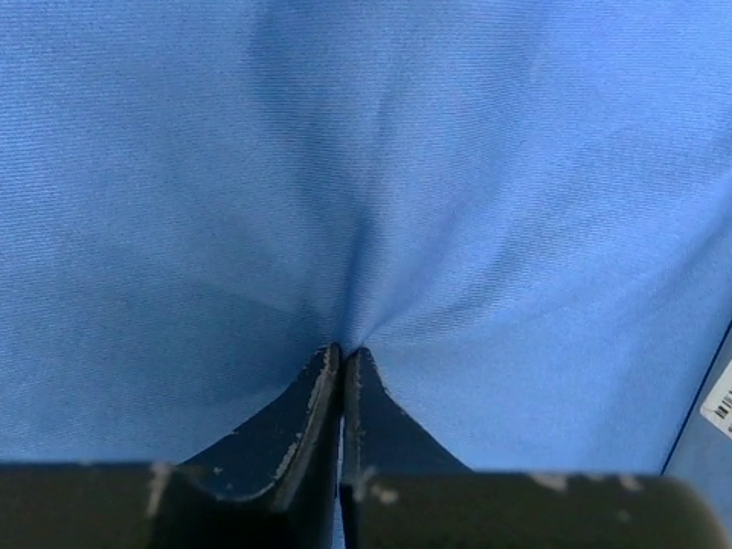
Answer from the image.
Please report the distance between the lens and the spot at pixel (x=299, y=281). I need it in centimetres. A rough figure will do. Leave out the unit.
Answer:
14
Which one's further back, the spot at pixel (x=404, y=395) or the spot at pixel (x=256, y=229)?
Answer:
spot at pixel (x=404, y=395)
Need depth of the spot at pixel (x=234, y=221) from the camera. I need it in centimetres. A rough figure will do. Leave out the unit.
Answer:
13
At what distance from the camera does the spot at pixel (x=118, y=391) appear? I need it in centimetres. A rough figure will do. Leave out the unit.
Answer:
13
